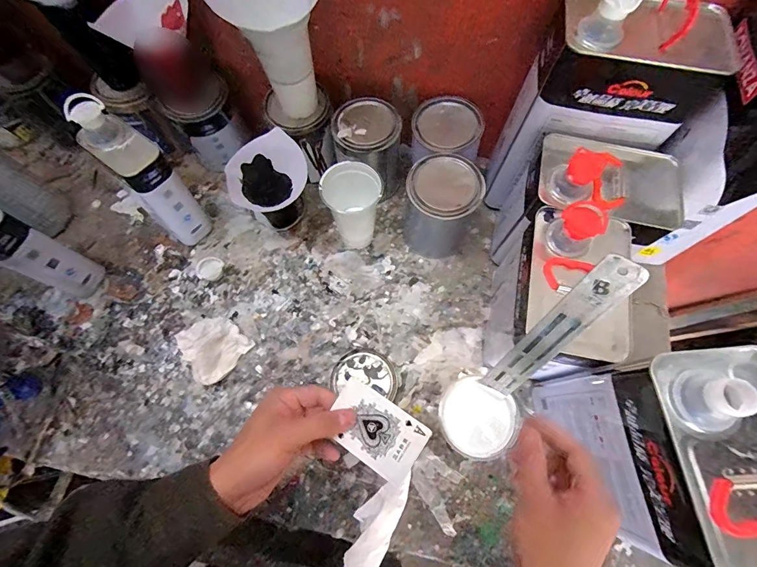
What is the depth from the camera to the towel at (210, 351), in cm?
54.0
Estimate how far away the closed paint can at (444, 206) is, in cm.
56.8
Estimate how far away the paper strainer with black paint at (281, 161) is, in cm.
56.0
